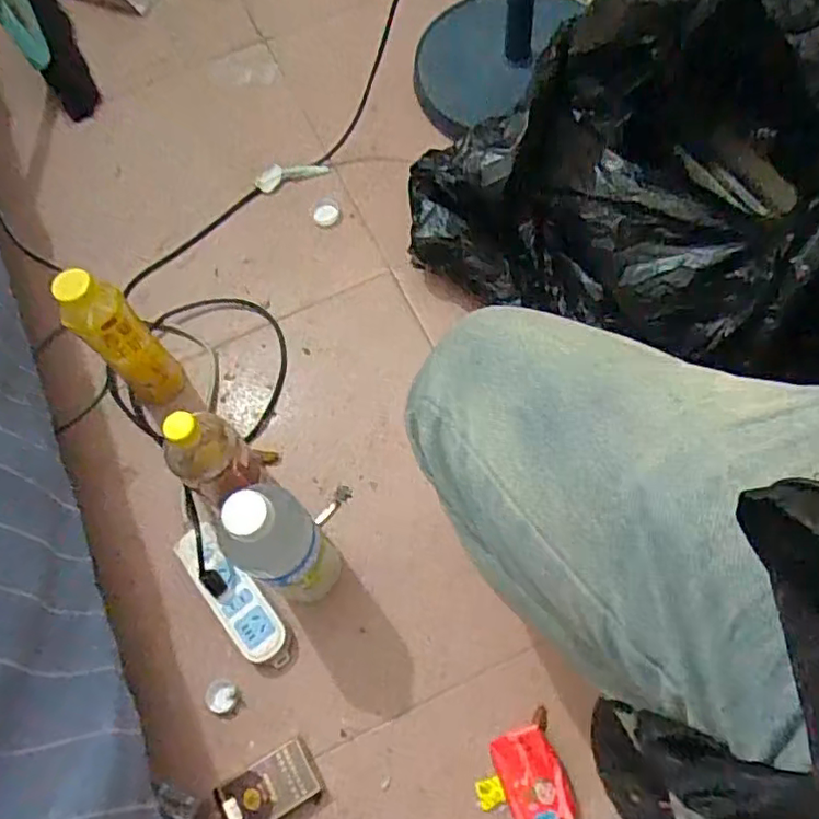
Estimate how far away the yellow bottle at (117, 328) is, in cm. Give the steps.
Edges: (56, 275), (182, 390)
Actual span ≈ 19.1 cm
Span in the image = sqrt((182 - 56)^2 + (390 - 275)^2) = 171 px
Focal length ≈ 680 px
Depth = focal length * actual span / span in the image = 680 * 19.1 / 171 = 76.0 cm
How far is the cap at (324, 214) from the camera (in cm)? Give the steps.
Edges: (312, 215), (340, 215)
Actual span ≈ 3.8 cm
Span in the image = 340 - 312 = 28 px
Depth = focal length * actual span / span in the image = 680 * 3.8 / 28 = 92.3 cm
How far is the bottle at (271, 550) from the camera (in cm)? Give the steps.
Edges: (228, 497), (331, 590)
Actual span ≈ 13.2 cm
Span in the image = sqrt((331 - 228)^2 + (590 - 497)^2) = 139 px
Depth = focal length * actual span / span in the image = 680 * 13.2 / 139 = 64.6 cm
